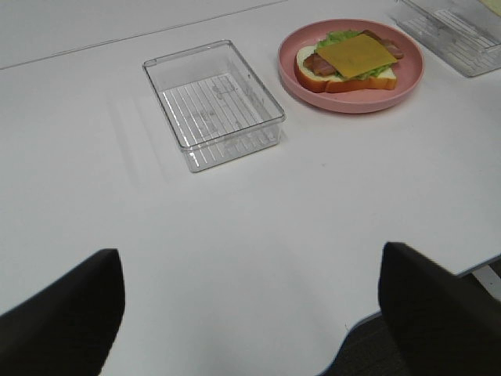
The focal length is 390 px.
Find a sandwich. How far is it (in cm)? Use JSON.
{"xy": [350, 60], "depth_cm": 55.1}
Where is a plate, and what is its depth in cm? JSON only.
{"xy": [368, 99], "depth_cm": 54.1}
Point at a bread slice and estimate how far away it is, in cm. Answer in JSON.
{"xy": [317, 84], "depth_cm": 54.6}
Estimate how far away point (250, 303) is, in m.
0.36
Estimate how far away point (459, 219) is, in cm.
41.4
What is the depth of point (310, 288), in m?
0.37
